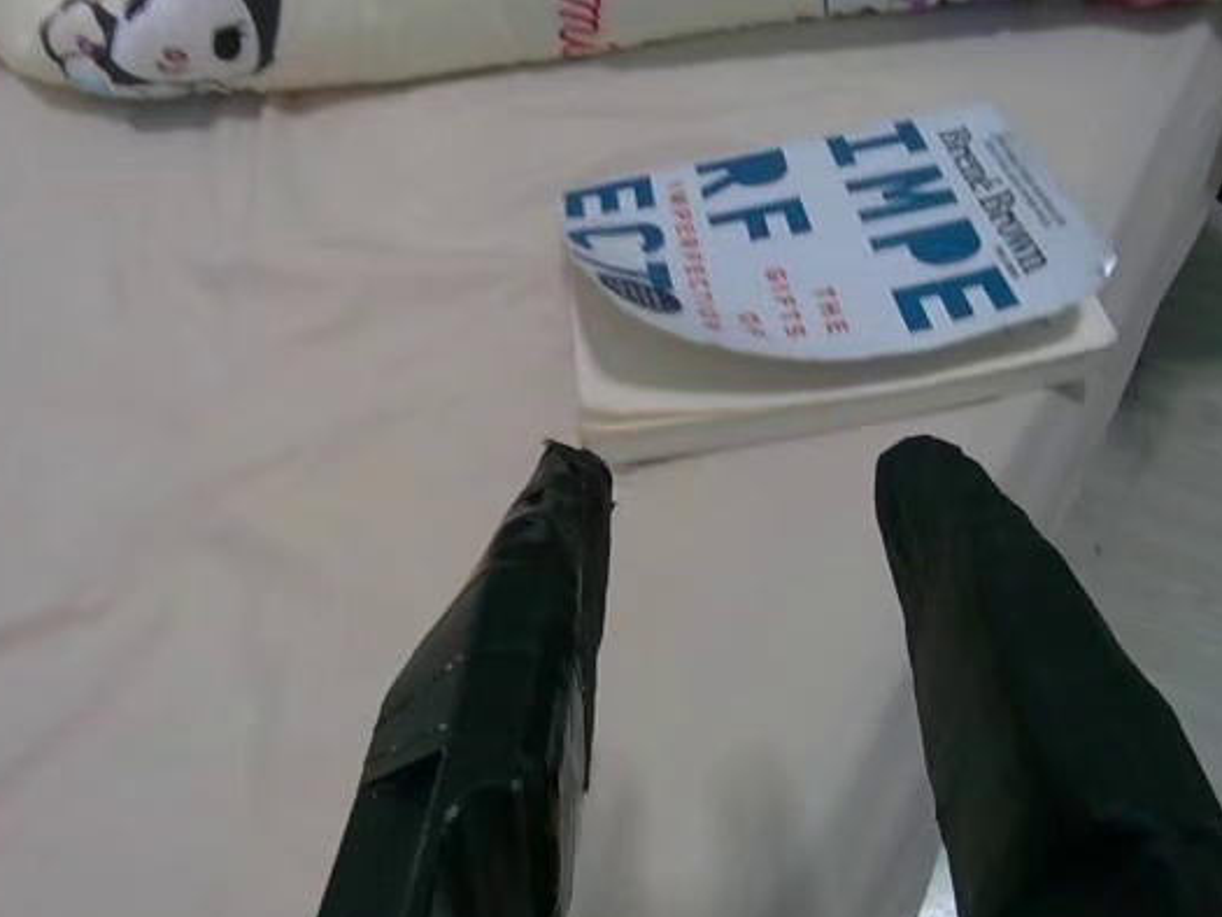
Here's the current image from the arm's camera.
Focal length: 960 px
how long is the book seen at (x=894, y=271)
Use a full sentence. Taking its longest dimension, the book seen at (x=894, y=271) measures about 200mm.
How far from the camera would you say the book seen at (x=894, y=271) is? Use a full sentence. From the lens, the book seen at (x=894, y=271) is about 372mm away.
